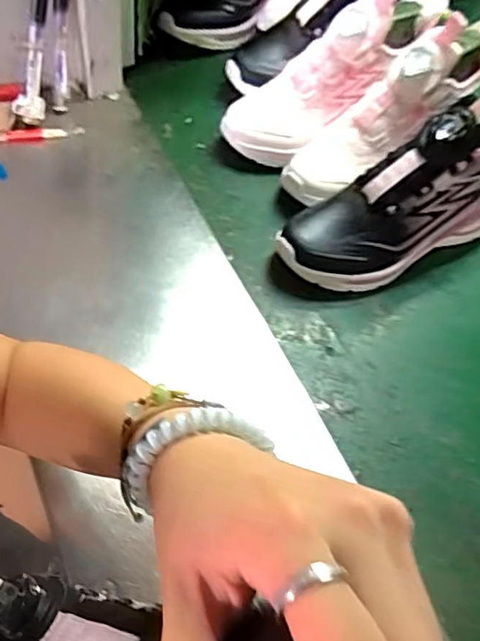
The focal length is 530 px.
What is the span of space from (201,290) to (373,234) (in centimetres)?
16.6

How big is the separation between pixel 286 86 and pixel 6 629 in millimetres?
613

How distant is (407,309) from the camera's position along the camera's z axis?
595mm

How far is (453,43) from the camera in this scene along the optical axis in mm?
633

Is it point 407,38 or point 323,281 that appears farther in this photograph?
point 407,38

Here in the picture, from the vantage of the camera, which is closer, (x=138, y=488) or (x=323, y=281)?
(x=138, y=488)

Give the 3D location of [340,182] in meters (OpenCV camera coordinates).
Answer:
(0.085, -0.121, 0.643)

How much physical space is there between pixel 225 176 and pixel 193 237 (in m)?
0.14

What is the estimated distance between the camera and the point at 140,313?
0.51m

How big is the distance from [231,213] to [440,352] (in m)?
0.26

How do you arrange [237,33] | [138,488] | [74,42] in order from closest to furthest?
[138,488], [74,42], [237,33]

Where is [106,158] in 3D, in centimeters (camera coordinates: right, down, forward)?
(-15.7, -16.5, 63.4)

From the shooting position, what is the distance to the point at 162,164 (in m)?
0.63

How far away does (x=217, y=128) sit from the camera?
0.70 metres

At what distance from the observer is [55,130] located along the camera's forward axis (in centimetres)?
63.9

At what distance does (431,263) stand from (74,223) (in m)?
0.36

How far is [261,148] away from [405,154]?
0.17m

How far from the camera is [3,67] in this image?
623mm

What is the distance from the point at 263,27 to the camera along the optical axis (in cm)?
78.2

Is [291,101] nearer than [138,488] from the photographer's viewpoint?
No

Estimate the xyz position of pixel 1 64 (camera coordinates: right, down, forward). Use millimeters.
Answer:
(-265, -261, 621)

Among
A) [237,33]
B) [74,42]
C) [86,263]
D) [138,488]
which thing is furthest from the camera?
[237,33]

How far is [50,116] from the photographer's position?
647 mm
